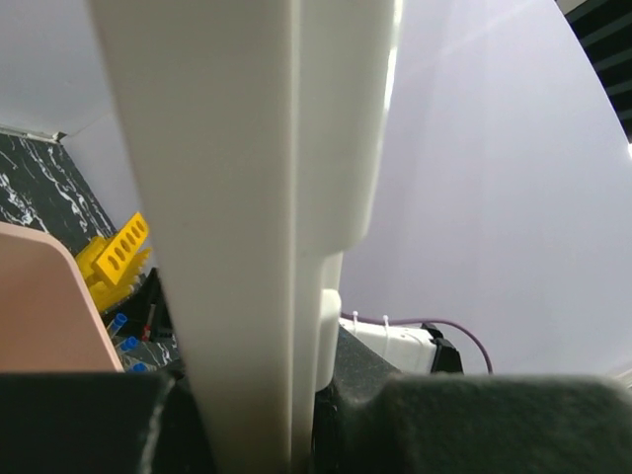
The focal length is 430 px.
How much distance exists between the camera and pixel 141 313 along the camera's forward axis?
55.9 cm

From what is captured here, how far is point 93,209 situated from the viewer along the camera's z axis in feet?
2.525

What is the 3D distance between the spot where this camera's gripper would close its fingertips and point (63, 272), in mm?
286

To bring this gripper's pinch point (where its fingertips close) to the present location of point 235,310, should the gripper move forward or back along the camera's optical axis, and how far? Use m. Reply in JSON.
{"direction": "back", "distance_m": 0.096}

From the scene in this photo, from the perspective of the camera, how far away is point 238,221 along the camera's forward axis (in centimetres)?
4.7

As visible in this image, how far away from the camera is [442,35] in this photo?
0.831 m

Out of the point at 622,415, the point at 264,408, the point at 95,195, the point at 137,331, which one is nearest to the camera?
the point at 622,415

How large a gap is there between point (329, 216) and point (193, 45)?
0.089 feet

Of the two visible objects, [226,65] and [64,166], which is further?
[64,166]

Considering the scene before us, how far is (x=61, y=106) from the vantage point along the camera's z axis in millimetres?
716

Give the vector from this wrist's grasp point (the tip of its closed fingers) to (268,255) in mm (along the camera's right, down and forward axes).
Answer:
(5, -18, -99)

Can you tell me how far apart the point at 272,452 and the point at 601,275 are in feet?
3.384

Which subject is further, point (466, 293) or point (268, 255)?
point (466, 293)

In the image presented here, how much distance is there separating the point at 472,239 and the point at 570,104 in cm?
31.8

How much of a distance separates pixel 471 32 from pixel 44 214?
2.686 ft

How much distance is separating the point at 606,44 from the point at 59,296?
9.699ft

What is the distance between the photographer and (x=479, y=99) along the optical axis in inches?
33.32

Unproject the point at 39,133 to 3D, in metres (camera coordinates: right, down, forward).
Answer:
(-0.497, -0.186, 0.737)

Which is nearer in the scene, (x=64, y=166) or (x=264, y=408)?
(x=264, y=408)

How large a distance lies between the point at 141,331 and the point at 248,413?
1.796ft

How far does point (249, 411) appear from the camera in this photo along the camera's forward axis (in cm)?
6.2

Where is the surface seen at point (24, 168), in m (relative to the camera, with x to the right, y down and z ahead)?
(-0.451, -0.106, 0.630)

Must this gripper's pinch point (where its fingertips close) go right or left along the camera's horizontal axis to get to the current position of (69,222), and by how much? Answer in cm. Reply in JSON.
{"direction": "left", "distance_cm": 39.2}

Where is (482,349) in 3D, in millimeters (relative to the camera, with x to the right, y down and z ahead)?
(349, 237, 914)

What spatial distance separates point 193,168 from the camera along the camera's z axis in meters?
0.043

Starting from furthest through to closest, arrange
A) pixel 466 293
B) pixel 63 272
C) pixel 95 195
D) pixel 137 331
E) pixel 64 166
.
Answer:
pixel 466 293, pixel 95 195, pixel 64 166, pixel 137 331, pixel 63 272

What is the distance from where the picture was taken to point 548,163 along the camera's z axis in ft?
2.846
